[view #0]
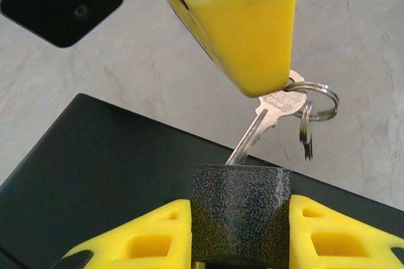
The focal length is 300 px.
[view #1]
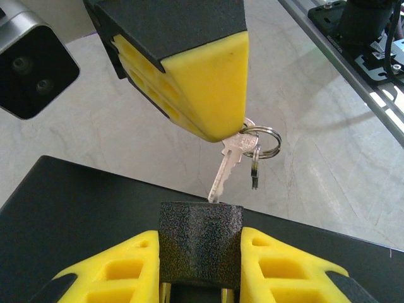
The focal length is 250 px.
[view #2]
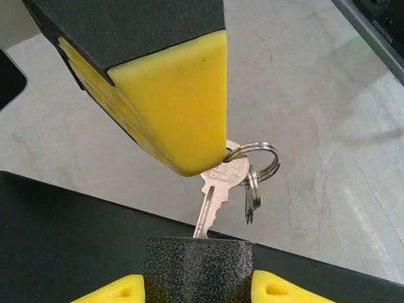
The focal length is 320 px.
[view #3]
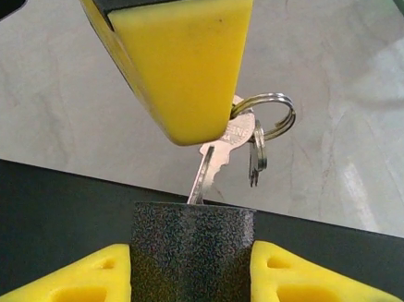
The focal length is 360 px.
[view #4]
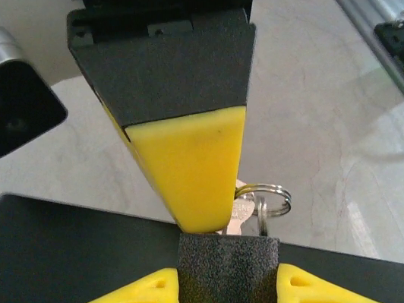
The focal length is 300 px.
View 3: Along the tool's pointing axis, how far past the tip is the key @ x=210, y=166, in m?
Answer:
0.018 m
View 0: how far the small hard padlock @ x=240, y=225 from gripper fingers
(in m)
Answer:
0.008 m
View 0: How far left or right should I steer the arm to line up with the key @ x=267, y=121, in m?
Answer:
0.009 m to the right
